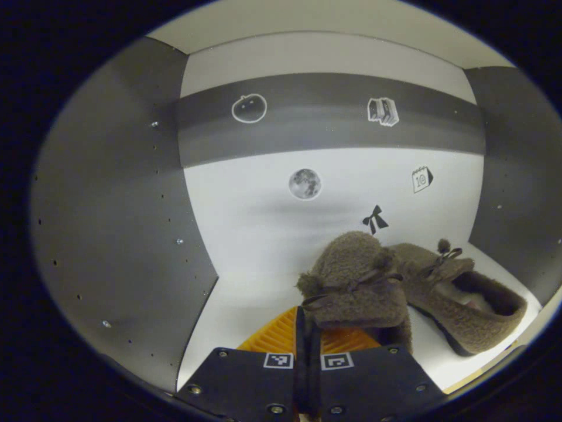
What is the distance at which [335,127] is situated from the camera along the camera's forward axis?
198 mm

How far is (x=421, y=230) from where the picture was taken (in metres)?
0.236

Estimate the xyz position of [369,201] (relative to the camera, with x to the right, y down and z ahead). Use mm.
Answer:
(116, -14, 228)

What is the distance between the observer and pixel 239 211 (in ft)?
0.805

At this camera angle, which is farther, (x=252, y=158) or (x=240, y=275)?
(x=240, y=275)

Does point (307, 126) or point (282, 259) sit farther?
point (282, 259)

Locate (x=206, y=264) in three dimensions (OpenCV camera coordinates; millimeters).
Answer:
(-119, 93, 266)

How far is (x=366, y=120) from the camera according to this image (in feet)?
0.623

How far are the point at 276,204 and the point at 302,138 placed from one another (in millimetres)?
99

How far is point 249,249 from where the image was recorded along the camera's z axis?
0.265 m

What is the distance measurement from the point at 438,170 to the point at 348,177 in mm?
150

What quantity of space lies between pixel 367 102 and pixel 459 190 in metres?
0.226

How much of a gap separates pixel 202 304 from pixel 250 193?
0.642ft

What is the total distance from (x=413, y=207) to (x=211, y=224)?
296 mm

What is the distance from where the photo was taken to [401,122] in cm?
18.3

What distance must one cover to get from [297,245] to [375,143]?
18.9 cm

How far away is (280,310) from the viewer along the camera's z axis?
207 mm

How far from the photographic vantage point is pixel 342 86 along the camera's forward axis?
0.577ft

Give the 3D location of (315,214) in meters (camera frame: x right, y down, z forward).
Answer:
(0.045, 0.005, 0.239)

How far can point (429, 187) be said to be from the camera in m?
0.211

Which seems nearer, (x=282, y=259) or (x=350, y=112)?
(x=350, y=112)
